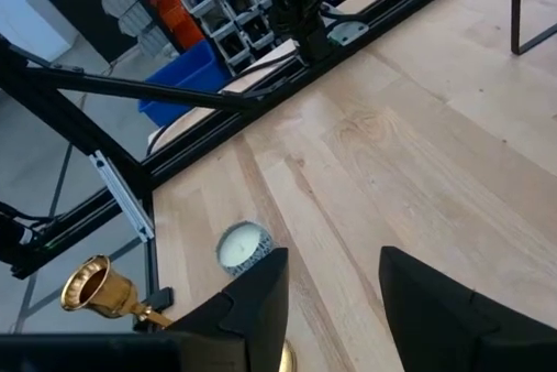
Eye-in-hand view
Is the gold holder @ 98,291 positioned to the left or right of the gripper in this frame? left
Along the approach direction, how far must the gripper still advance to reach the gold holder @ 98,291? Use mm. around 64 millimetres
